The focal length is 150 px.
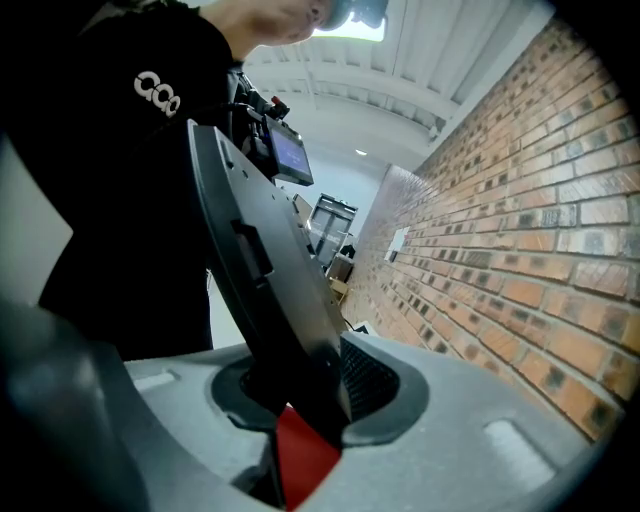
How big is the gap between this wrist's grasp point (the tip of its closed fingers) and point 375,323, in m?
0.94

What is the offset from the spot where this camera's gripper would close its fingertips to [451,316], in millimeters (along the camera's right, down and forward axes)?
(409, 131, 266)

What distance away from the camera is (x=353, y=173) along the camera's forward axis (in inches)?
188.23

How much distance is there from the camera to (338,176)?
4.88 meters

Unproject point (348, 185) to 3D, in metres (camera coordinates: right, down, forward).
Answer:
(0.891, -2.477, 4.881)

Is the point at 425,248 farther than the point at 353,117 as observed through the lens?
No

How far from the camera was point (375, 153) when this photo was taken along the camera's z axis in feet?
4.72

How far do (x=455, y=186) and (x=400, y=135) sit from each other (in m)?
0.97

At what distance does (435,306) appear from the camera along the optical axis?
46.7 cm

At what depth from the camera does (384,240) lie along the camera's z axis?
5.189 ft

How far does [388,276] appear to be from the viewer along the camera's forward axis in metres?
1.06

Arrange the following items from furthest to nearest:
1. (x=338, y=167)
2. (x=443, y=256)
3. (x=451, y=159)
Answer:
(x=338, y=167), (x=451, y=159), (x=443, y=256)

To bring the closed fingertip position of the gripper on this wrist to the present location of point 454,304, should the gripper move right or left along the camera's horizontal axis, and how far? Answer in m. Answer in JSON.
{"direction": "right", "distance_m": 0.426}

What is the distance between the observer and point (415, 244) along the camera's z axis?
2.728 ft

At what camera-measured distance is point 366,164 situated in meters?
4.61

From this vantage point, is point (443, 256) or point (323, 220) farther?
point (323, 220)

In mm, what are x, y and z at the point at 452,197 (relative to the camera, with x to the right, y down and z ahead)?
(633, -294, 578)

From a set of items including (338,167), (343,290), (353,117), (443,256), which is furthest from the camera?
(338,167)

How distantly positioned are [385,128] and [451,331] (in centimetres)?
167.6

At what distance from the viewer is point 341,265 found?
3083 mm

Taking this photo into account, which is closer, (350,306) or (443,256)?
(443,256)

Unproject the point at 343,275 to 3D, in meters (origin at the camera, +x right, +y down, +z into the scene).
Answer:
(0.434, 0.370, 3.108)

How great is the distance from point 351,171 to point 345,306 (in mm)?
4617

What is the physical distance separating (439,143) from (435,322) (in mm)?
1338

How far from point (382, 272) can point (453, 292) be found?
829 mm

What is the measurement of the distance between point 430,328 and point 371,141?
5.465 feet

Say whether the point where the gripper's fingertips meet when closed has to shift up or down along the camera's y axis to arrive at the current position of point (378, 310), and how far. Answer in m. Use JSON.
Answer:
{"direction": "down", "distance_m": 0.302}
